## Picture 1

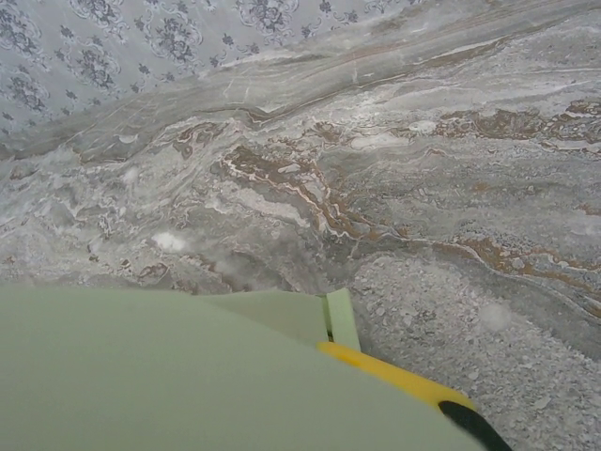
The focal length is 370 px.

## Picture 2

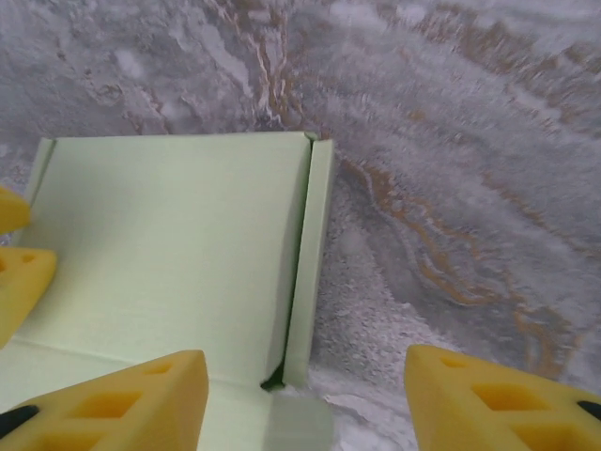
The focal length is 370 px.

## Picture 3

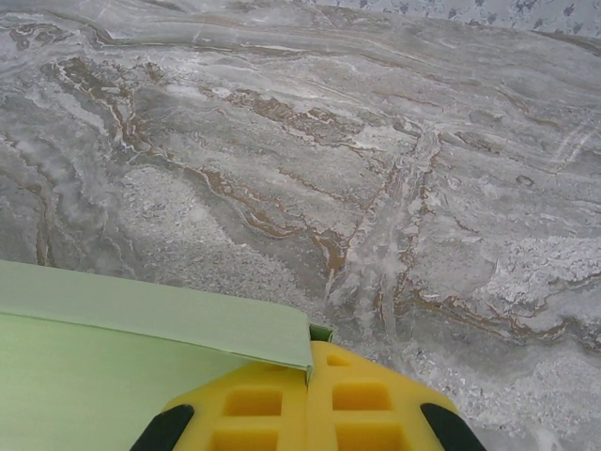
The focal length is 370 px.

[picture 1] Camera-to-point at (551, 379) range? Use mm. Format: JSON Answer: {"answer_mm": 133}
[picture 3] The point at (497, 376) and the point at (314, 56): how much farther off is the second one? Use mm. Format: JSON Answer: {"answer_mm": 170}
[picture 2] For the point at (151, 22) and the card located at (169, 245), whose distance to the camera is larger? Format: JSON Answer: {"answer": "point at (151, 22)"}
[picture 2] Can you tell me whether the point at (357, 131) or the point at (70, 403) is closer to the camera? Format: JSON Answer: {"answer": "point at (70, 403)"}
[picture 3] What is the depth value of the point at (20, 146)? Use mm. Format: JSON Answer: {"answer_mm": 269}
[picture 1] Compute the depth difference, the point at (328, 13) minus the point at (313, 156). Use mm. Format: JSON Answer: {"answer_mm": 132}
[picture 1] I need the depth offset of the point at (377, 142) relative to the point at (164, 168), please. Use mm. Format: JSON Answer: {"answer_mm": -68}
